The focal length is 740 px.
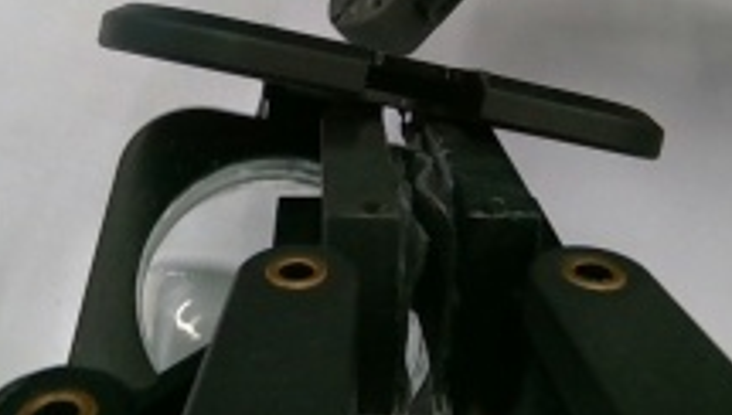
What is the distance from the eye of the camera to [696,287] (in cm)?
27.0

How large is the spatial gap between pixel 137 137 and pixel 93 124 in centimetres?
10.5

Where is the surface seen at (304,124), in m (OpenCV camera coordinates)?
(-0.013, -0.017, 0.148)

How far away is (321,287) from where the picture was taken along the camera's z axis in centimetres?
7.3

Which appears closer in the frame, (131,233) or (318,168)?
(131,233)

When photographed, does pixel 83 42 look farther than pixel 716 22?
No

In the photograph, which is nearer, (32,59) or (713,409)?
(713,409)

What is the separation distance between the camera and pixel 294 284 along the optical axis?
7.4 centimetres

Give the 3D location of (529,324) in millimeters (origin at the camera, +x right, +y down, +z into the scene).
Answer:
(16, 12, 77)

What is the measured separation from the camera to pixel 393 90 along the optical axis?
0.106 metres

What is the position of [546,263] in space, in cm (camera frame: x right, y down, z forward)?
(1.8, 0.6, 7.8)

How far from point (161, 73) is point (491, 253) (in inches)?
7.50

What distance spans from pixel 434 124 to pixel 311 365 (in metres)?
0.051

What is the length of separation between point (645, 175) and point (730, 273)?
45mm

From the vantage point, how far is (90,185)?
0.728 ft

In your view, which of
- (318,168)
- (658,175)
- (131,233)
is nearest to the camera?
(131,233)

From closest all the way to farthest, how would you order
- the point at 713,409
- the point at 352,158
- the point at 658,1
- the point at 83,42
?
the point at 713,409, the point at 352,158, the point at 83,42, the point at 658,1

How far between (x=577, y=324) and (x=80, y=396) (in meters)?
0.044

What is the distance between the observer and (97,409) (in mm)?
61

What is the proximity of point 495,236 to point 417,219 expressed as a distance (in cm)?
1.3

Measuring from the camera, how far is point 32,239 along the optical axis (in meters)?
0.210

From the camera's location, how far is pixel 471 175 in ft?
0.296

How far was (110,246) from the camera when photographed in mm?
121
